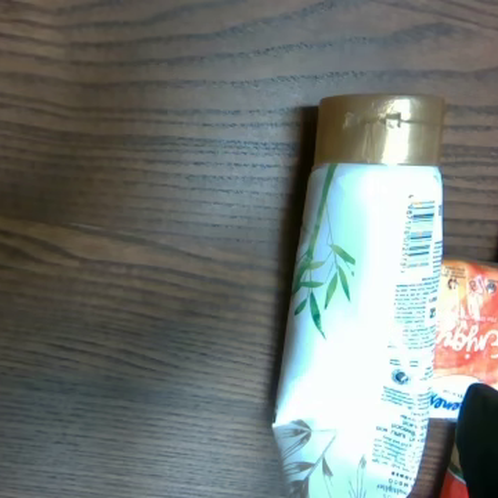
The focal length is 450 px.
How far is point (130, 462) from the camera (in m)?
0.226
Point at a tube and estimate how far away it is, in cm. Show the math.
Pixel: (364, 305)
Edges: (292, 291), (436, 302)
Size in the image = √((436 - 292)² + (302 - 291)²) = 144 px
True size ≈ 5.7 cm
Depth = focal length × true size / size in the image = 450 × 5.7 / 144 = 17.8 cm
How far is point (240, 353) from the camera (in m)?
0.220
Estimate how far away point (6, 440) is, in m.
0.218
